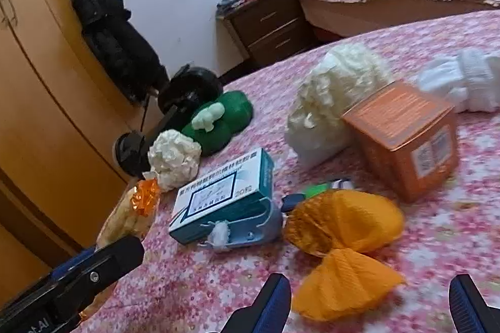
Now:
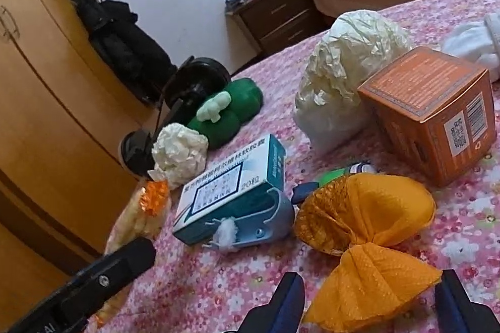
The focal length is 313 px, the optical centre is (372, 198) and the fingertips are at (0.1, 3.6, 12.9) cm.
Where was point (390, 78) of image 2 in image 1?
[370, 109]
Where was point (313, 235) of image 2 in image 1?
[300, 237]
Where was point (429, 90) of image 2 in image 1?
[402, 123]
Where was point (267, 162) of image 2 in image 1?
[259, 174]
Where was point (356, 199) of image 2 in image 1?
[339, 212]
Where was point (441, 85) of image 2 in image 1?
[412, 118]
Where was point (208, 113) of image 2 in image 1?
[203, 123]
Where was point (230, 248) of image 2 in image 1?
[223, 248]
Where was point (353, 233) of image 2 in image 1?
[335, 239]
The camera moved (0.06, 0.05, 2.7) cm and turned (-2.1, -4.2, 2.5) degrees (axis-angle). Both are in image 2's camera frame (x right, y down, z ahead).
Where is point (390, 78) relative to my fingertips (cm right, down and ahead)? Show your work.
In image 1: (370, 109)
Lens distortion: too large to triangulate
Depth by eye ≈ 13.8 cm
Right of the camera ≈ 0.8 cm
Down from the camera ≈ -5.6 cm
Offset = (right, down, depth) − fingertips = (0.8, -5.6, 13.8) − (0.1, 3.6, 12.9) = (0.7, -9.2, 0.9) cm
Would closing now pinch that exact spot? no
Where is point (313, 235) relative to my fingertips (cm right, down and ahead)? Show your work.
In image 1: (300, 237)
Lens distortion: too large to triangulate
Depth by eye ≈ 13.3 cm
Right of the camera = (x − centre x) × depth / focal length = (313 − 372) × 13.3 / 313 = -2.5 cm
Down from the camera = (y − centre y) × depth / focal length = (235 − 198) × 13.3 / 313 = 1.6 cm
Offset = (right, down, depth) − fingertips = (-2.5, 1.6, 13.3) − (0.1, 3.6, 12.9) = (-2.6, -2.0, 0.4) cm
Would closing now pinch that exact spot? no
